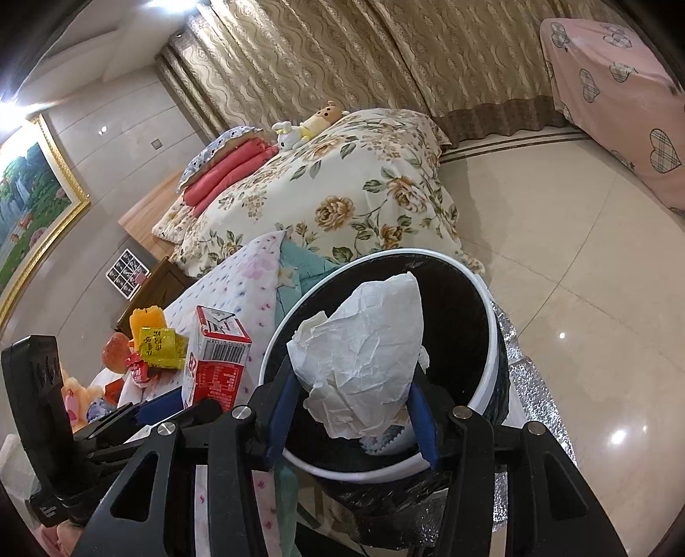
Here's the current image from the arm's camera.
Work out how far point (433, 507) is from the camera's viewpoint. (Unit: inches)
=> 9.9 inches
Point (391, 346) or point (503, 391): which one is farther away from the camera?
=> point (503, 391)
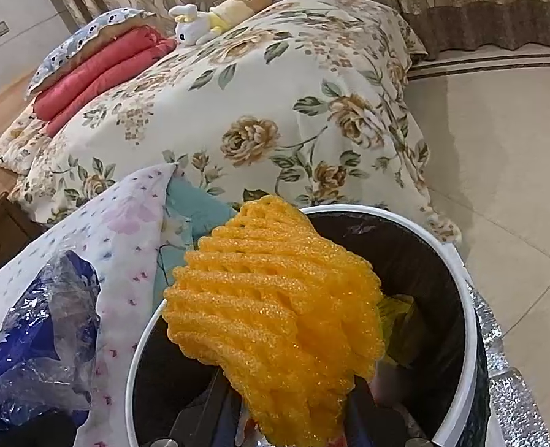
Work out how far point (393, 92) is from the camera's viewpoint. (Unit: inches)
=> 31.8 inches
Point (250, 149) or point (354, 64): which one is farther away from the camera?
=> point (250, 149)
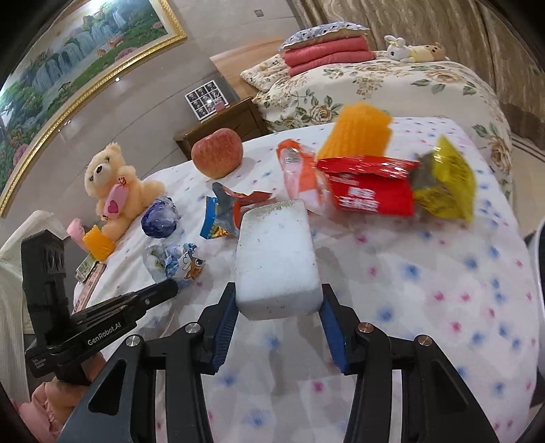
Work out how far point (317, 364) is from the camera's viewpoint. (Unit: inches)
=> 4.3 inches
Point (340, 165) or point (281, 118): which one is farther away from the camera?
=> point (281, 118)
